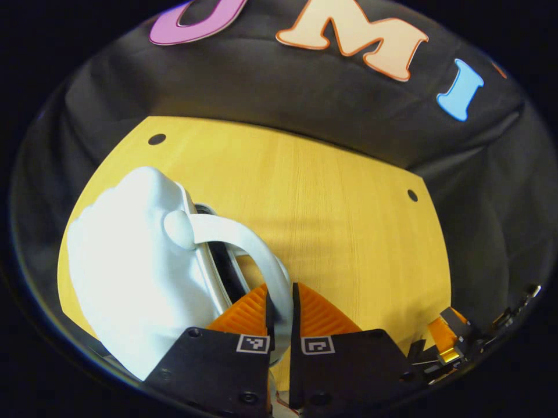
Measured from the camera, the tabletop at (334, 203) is 434 millimeters away.
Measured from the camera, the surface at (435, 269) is 393 millimeters away.
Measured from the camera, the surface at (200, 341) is 61 millimeters away.
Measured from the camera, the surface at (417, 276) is 369 millimeters away.
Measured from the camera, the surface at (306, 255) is 350 millimeters away.
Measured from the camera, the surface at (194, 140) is 446 millimeters away.
